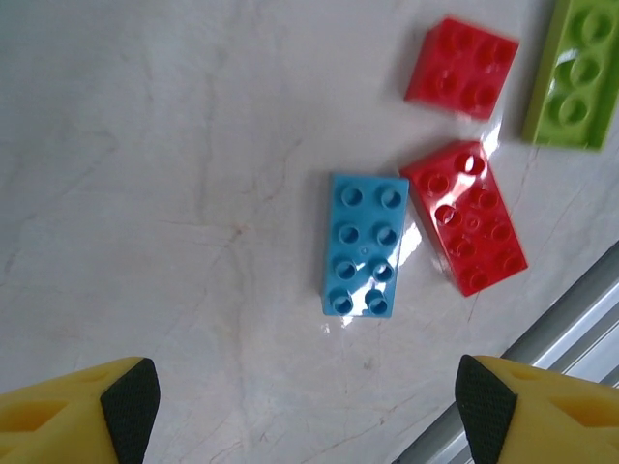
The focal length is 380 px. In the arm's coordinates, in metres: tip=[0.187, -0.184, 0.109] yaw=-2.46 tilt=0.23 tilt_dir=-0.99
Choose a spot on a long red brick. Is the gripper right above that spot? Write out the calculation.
Long red brick: pixel (464, 217)
Where the gripper would land: (300, 261)
Offset right in the image ≈ 0.070 m
Offset up in the image ≈ 0.024 m
Image right, in the arm's axes = (cos(yaw), sin(yaw)) = (cos(-2.46), sin(-2.46)) = (-0.777, -0.630)
Image up, in the arm's axes = (-sin(yaw), cos(yaw)) = (0.630, -0.777)
Move = offset right * image right + offset up * image up = 0.070 * (-0.777, -0.630) + 0.024 * (0.630, -0.777) = (-0.039, -0.063) m
Goal = tip + move = (0.187, -0.184) + (-0.039, -0.063) = (0.148, -0.247) m
Length of the move = sqrt((-0.039)^2 + (-0.063)^2) = 0.074 m
Lined up (within 0.02 m)? 0.074 >= 0.02, so no
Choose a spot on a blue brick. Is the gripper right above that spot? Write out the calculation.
Blue brick: pixel (364, 246)
Where the gripper would land: (300, 261)
Offset right in the image ≈ 0.028 m
Offset up in the image ≈ 0.012 m
Image right, in the arm's axes = (cos(yaw), sin(yaw)) = (cos(-2.46), sin(-2.46)) = (-0.777, -0.630)
Image up, in the arm's axes = (-sin(yaw), cos(yaw)) = (0.630, -0.777)
Move = offset right * image right + offset up * image up = 0.028 * (-0.777, -0.630) + 0.012 * (0.630, -0.777) = (-0.014, -0.027) m
Goal = tip + move = (0.187, -0.184) + (-0.014, -0.027) = (0.173, -0.211) m
Length of the move = sqrt((-0.014)^2 + (-0.027)^2) = 0.030 m
Lined up (within 0.02 m)? 0.030 >= 0.02, so no
